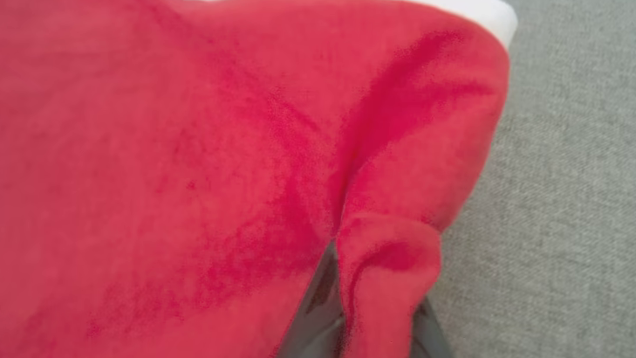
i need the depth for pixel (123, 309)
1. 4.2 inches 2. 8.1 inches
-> 1. 4.2 inches
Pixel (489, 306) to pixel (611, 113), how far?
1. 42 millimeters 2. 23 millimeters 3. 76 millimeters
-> 3. 76 millimeters
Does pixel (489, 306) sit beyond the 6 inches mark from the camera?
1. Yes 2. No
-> 2. No
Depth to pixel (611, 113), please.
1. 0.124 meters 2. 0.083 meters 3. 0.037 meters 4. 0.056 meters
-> 1. 0.124 meters
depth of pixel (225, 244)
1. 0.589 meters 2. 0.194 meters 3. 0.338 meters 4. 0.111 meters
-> 4. 0.111 meters
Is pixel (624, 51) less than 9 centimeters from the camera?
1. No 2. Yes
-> 1. No
